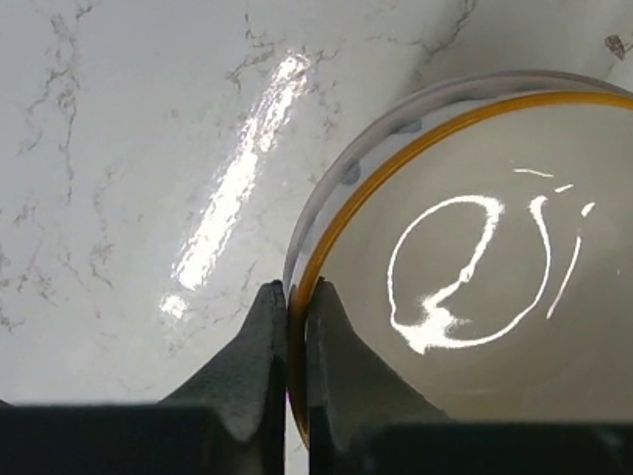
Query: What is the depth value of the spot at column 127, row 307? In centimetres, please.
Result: 28.5 centimetres, roughly.
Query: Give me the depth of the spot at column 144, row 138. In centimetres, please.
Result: It's 26.5 centimetres away.
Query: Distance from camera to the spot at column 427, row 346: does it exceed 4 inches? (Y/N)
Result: Y
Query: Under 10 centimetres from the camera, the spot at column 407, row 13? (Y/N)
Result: N
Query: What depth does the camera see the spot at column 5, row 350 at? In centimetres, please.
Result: Depth: 29.5 centimetres.
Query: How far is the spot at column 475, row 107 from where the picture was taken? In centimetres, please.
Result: Close to 12.1 centimetres.
